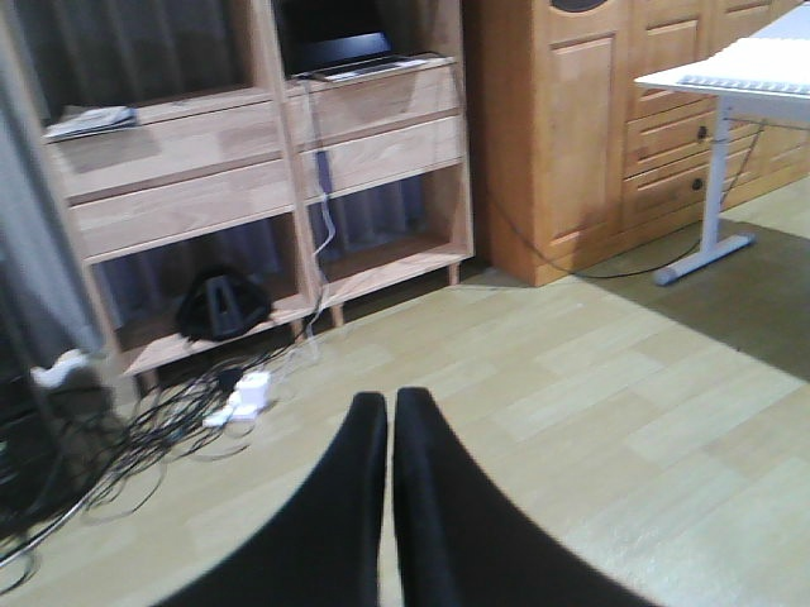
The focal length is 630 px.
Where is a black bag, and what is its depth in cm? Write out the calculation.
Location: (220, 305)
Endpoints: (205, 341), (245, 274)
Apparent size = sqrt((245 - 205)^2 + (341 - 274)^2) = 78 px
Physical size ≈ 22.2 cm
Depth = focal length * physical size / apparent size = 630 * 22.2 / 78 = 179.3 cm
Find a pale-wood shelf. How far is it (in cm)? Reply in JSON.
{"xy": [190, 177], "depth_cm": 162.1}
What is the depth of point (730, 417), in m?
1.457
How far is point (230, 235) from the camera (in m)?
2.064
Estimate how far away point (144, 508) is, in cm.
141.6
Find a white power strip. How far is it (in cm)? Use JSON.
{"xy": [239, 393], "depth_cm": 167.7}
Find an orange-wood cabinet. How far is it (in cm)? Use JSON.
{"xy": [570, 125], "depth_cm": 194.4}
